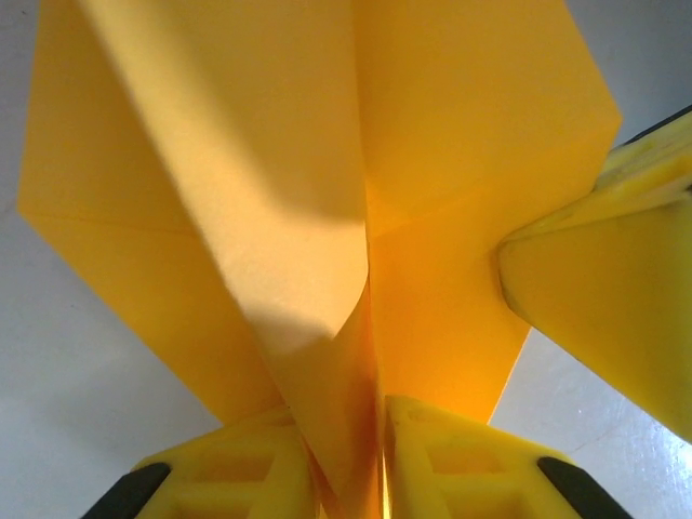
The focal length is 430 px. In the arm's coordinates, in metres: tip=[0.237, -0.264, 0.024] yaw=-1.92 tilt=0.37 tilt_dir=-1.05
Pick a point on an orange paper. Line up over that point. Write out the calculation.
Orange paper: at (431, 162)
Spot straight below the gripper: (353, 417)
Error right in the picture ≈ 0.019 m
Error up in the picture ≈ 0.055 m
Picture right, in the arm's axes = (cos(yaw), sin(yaw)) = (cos(-1.92), sin(-1.92)) = (-0.342, -0.940)
Picture up, in the arm's axes = (-sin(yaw), cos(yaw)) = (0.940, -0.342)
Move = error right * picture right + error up * picture up = 0.019 * (-0.342, -0.940) + 0.055 * (0.940, -0.342) = (0.045, -0.037) m
Target = tip + move = (0.237, -0.264) + (0.045, -0.037) = (0.282, -0.301) m
Distance to move = sqrt(0.045^2 + (-0.037)^2) = 0.058 m
Lined up already (within 0.02 m)? 0.058 >= 0.02, so no
